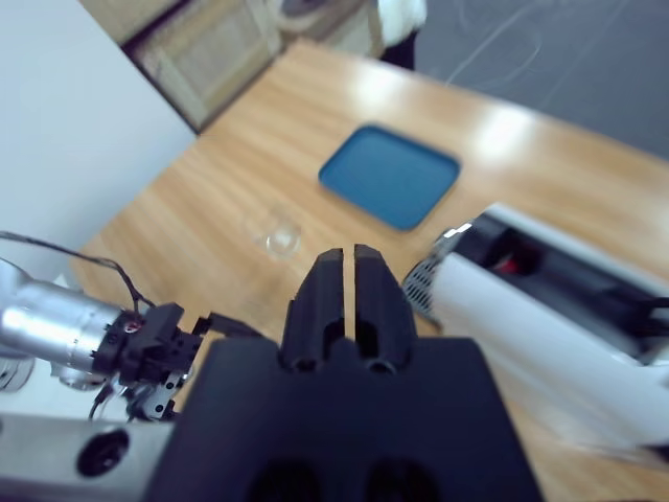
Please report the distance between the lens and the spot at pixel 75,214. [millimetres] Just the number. 685
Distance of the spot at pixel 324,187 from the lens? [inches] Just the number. 23.3
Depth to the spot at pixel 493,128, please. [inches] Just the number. 21.4
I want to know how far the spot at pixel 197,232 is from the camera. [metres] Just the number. 0.634
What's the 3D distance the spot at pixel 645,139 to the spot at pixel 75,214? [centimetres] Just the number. 194.1
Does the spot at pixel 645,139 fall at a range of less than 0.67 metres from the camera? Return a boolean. False
